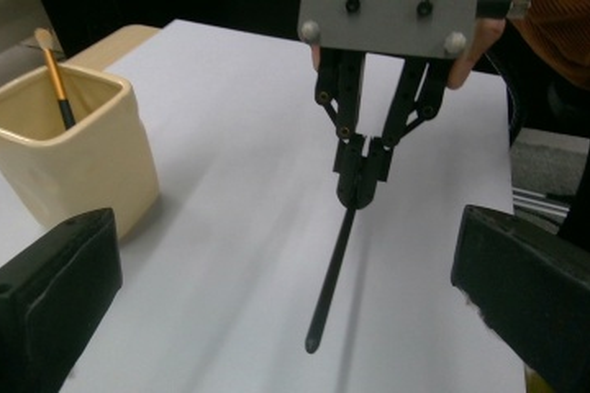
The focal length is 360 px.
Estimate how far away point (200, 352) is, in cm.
22.5
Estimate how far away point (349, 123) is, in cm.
19.3
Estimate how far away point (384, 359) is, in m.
0.222
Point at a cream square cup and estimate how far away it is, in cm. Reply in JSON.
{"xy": [76, 171], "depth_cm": 21.4}
